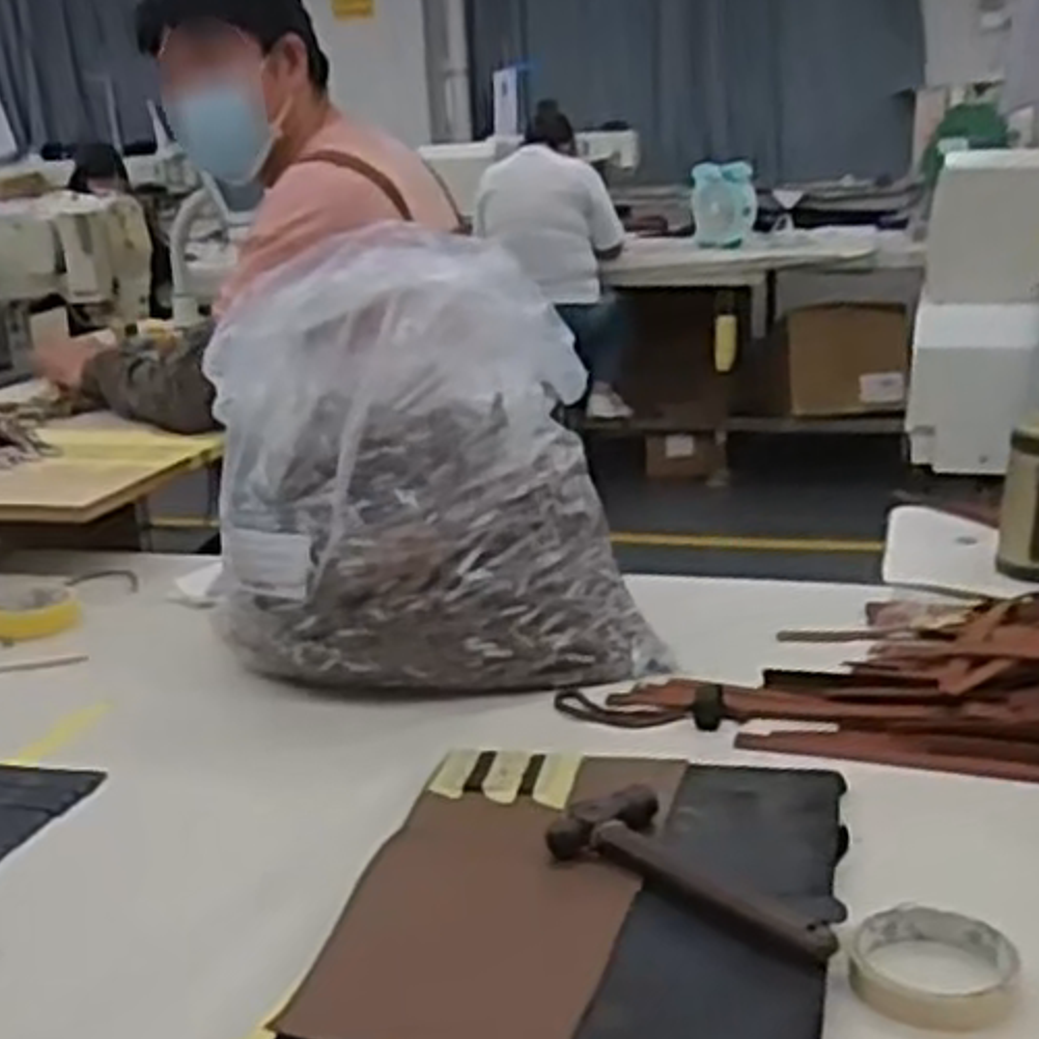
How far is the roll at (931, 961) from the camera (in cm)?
71.9
